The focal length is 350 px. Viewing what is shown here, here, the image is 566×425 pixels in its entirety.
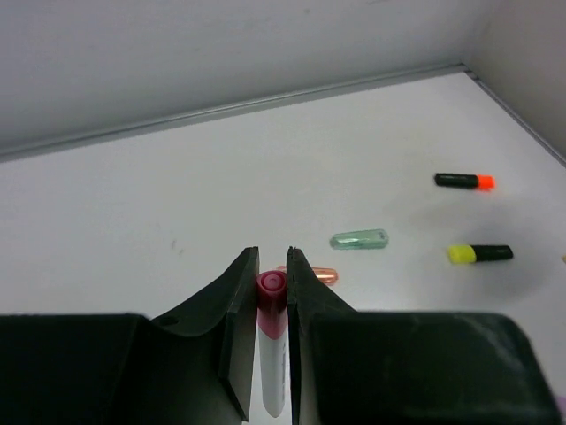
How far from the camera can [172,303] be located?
43.0 centimetres

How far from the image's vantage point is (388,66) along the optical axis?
2.614 feet

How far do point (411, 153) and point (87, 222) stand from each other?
21.53 inches

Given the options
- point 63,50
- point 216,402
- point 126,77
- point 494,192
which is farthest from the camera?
point 494,192

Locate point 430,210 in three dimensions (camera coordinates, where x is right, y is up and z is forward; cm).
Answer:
(23.8, 0.4, 57.1)

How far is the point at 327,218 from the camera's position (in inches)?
21.00

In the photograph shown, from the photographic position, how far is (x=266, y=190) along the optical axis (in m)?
0.547

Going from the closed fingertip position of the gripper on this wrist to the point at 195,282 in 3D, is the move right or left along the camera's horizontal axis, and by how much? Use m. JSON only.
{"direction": "left", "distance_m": 0.110}

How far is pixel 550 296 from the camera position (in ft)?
1.685

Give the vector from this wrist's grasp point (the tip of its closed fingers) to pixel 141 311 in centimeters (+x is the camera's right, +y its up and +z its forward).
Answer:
(-17.0, -10.1, 27.1)

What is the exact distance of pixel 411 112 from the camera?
2.315 ft

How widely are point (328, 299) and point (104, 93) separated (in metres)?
0.600

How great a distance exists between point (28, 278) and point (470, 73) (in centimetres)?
98.4

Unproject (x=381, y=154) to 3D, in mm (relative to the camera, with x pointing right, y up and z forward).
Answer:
(173, 105, 627)

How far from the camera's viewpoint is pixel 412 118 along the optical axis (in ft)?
2.286

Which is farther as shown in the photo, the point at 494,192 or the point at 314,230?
the point at 494,192

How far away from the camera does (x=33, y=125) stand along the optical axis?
1.794 feet

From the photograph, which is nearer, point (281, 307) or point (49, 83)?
point (281, 307)

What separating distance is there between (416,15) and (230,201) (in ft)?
1.836

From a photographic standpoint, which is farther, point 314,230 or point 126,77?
point 126,77

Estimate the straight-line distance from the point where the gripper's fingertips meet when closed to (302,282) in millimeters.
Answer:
50

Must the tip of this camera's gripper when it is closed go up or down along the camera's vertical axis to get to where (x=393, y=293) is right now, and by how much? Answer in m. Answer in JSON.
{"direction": "down", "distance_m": 0.094}

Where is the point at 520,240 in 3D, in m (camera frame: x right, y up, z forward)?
(0.384, -0.045, 0.563)

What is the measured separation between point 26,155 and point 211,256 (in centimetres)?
34.0

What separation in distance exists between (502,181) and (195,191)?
54.9 centimetres

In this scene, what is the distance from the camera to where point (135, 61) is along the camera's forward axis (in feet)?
1.770

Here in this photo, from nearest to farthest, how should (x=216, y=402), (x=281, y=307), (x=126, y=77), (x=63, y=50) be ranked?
(x=216, y=402), (x=281, y=307), (x=63, y=50), (x=126, y=77)
